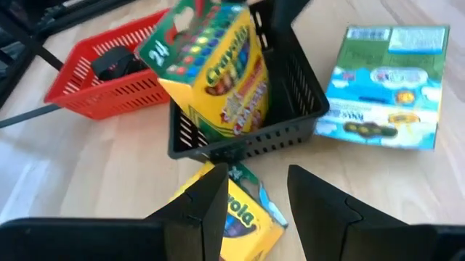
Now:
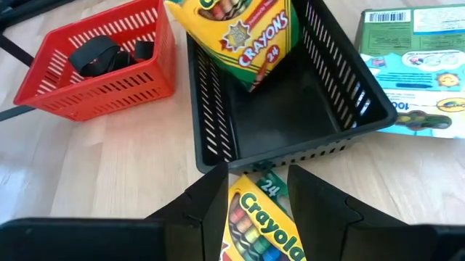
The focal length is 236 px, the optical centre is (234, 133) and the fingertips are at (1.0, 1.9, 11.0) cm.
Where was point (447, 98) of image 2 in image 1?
[399, 113]
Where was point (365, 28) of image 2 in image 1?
[345, 43]
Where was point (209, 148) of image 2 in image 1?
[182, 141]
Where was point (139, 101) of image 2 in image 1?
[145, 104]
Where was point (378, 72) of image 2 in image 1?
[345, 85]
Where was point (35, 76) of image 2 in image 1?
[63, 79]
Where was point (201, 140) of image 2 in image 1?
[174, 131]
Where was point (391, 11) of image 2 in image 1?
[372, 29]
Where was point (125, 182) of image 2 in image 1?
[127, 175]
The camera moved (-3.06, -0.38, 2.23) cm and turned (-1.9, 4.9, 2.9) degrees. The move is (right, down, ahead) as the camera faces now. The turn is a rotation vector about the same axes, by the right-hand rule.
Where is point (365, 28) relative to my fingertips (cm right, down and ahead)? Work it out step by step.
Match in image 1: (345, 43)
Lens distortion: small
With the camera's turn undone = (345, 43) rotated by (1.9, -4.9, -2.9) degrees = (318, 32)
Parallax in x = 318 - 365 = -47 px
Pixels from centre = 318 - 234 = 84 px
Depth = (focal length * move right - pixels from centre * move ahead) / parallax = (236 * (-3.06) - 84 * 2.23) / (-47) = (-722.16 - 187.32) / (-47) = -909.48 / (-47) = 19.4 cm
Right of the camera ~ 11.0 cm
Down from the camera ~ -8.7 cm
Offset = (right, down, depth) - fingertips = (11.0, -8.7, 19.4) - (1.0, 1.9, 11.0) = (10.0, -10.6, 8.4) cm
Between the fingers? no
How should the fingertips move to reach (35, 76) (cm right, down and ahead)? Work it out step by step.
Match in image 1: (63, 79)
Lens distortion: small
With the camera's turn undone = (63, 79) rotated by (1.9, -4.9, -2.9) degrees = (26, 77)
Parallax in x = 26 - 35 = -9 px, too small to triangulate
Depth by eye ~ 24.0 cm
Right of the camera ~ -20.5 cm
Down from the camera ~ -5.9 cm
Offset = (right, down, depth) - fingertips = (-20.5, -5.9, 24.0) - (1.0, 1.9, 11.0) = (-21.5, -7.8, 13.0) cm
Between the fingers? no
